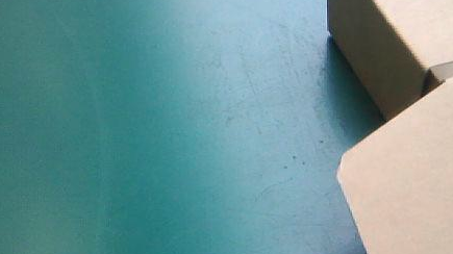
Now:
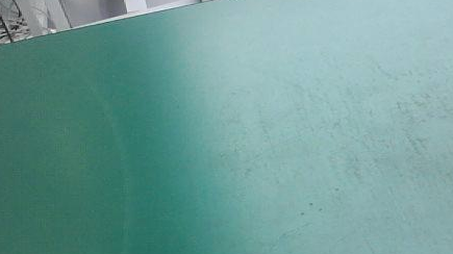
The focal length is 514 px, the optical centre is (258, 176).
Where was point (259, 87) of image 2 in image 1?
[242, 26]
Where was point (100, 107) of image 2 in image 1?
[71, 44]
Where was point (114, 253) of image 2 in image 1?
[91, 205]
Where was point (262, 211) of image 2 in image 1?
[244, 164]
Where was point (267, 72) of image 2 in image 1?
[250, 9]
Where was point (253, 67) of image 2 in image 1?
[236, 2]
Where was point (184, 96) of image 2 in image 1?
[162, 34]
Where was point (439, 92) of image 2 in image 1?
hidden
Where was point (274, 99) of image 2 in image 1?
[258, 40]
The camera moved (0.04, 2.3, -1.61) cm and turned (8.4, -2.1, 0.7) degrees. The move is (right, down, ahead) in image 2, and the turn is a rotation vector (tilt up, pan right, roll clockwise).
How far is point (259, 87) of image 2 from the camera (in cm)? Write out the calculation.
Same point in image 1: (242, 26)
Lens distortion: small
With the camera's turn undone = (242, 26) rotated by (-8.4, 2.1, -0.7) degrees = (260, 105)
Parallax in y = 105 - 87 = 18 px
Pixels from centre = 105 - 176 = -71 px
Depth = (focal length * move down - pixels from centre * move ahead) / parallax = (514 * 2.3 - (-71) * (-1.61)) / 18 = (1182.2 - 114.31) / 18 = 1067.89 / 18 = 59.3 cm
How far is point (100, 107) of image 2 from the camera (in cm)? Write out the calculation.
Same point in image 1: (71, 44)
Lens distortion: small
With the camera's turn undone = (71, 44) rotated by (-8.4, 2.1, -0.7) degrees = (95, 125)
Parallax in y = 125 - 107 = 18 px
Pixels from centre = 125 - 176 = -51 px
Depth = (focal length * move down - pixels from centre * move ahead) / parallax = (514 * 2.3 - (-51) * (-1.61)) / 18 = (1182.2 - 82.11) / 18 = 1100.09 / 18 = 61.1 cm
